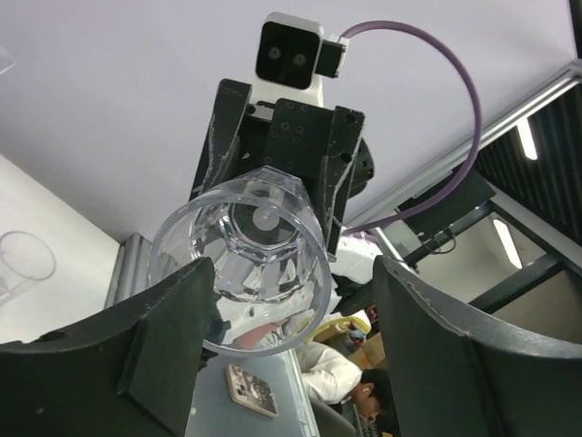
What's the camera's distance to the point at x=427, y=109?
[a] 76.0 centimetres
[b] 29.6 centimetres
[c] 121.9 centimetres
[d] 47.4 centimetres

a

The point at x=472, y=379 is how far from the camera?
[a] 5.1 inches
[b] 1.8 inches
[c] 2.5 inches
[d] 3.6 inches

c

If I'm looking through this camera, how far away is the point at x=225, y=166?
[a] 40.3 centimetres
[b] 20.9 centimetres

b

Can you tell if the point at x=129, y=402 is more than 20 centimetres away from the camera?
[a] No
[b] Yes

a

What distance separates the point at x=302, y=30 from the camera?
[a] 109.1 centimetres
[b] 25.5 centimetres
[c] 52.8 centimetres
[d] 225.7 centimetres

b

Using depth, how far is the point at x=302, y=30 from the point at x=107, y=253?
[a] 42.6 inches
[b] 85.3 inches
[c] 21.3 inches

c

